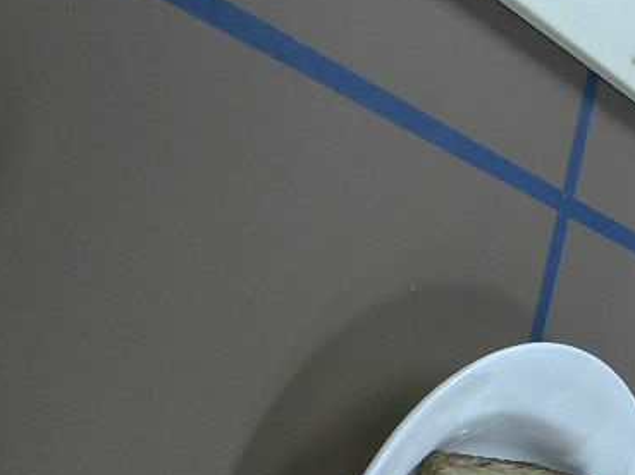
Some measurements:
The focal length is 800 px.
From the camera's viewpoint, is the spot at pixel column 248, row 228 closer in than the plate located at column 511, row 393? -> Yes
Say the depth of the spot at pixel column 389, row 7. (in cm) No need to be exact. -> The camera is 30 centimetres from the spot at pixel column 389, row 7.
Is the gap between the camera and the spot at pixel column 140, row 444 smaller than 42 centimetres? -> Yes
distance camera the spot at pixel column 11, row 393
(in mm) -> Approximately 224 millimetres.
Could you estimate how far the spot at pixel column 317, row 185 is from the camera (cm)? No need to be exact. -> It's 29 centimetres away.
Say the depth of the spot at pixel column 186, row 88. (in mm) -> Looks like 251 millimetres.
